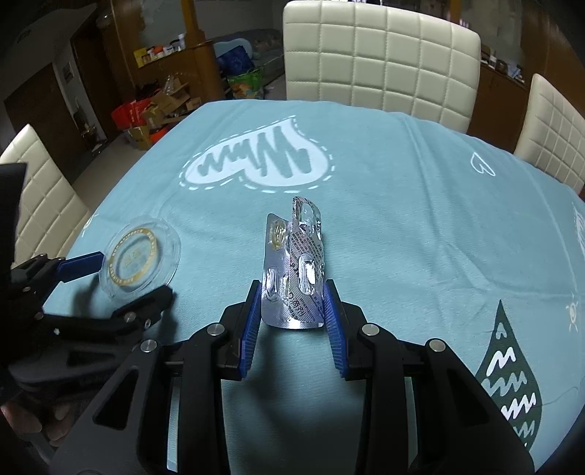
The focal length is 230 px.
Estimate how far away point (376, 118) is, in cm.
27.9
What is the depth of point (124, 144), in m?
2.155
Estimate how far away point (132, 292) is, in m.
0.145
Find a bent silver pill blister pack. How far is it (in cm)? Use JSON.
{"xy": [294, 263], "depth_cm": 11.9}
